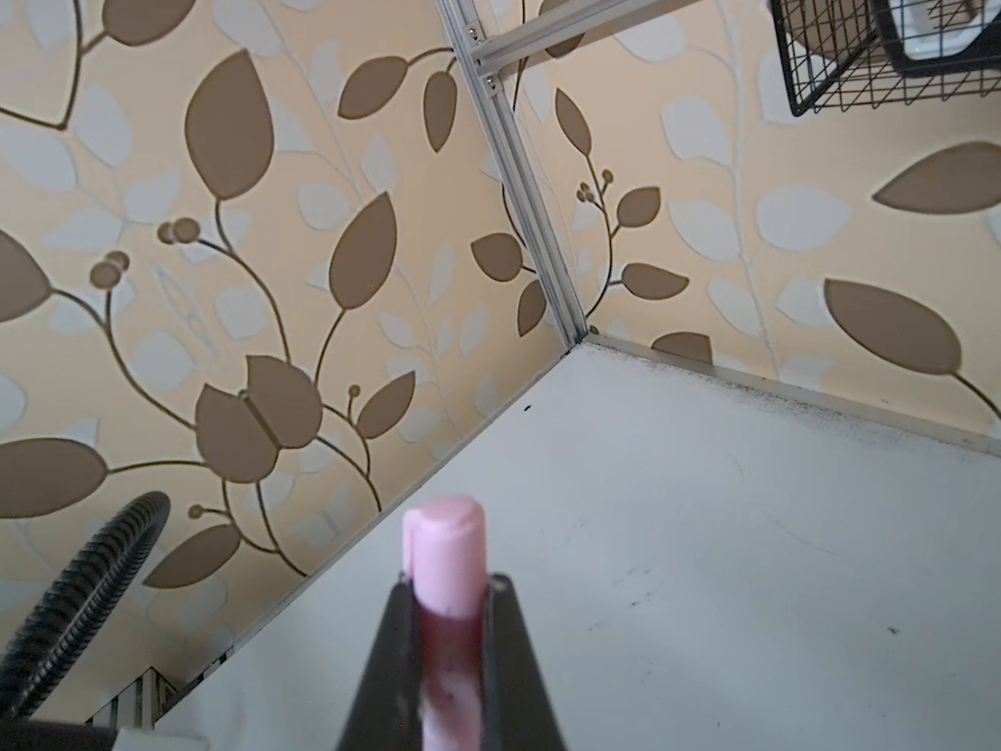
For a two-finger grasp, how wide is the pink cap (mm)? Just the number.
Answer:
14
